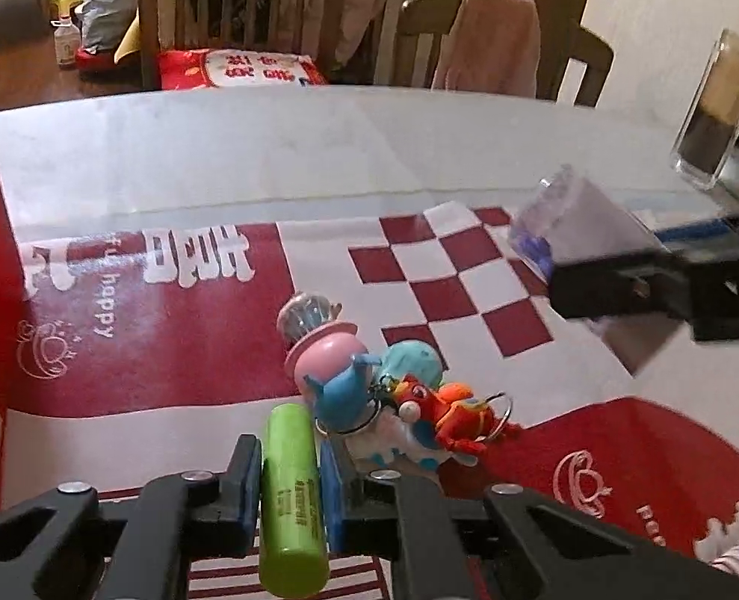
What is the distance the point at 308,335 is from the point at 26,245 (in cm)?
19.3

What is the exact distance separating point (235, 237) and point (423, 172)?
168 mm

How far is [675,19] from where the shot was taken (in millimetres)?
847

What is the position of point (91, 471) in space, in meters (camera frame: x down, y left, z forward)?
(0.072, 0.114, 0.204)

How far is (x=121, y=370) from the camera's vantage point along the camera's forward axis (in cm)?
24.4

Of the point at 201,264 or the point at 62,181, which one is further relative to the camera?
the point at 62,181

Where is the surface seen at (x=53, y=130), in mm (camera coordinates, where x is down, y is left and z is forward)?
(-142, 253, 390)

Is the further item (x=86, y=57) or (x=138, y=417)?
(x=86, y=57)

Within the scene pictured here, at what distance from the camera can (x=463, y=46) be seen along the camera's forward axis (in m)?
0.907

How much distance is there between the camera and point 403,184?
1.331 feet

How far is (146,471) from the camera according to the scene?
8.28 inches

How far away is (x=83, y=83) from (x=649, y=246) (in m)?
2.521

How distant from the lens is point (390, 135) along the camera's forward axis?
46.0cm

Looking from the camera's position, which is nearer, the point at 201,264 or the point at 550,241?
the point at 550,241

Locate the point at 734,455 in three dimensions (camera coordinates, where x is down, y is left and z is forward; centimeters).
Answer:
(8.9, -22.4, 27.6)

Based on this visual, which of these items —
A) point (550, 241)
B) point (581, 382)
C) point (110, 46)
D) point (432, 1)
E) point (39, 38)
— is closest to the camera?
point (550, 241)

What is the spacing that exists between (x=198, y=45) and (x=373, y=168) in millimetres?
1413

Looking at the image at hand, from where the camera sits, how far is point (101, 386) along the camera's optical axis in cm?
23.4

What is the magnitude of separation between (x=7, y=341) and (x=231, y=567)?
0.493ft

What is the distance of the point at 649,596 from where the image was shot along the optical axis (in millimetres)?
56

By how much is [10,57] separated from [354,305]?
2932 millimetres

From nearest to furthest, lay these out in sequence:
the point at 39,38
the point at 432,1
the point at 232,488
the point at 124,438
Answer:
the point at 232,488
the point at 124,438
the point at 432,1
the point at 39,38

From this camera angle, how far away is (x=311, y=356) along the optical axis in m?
0.234
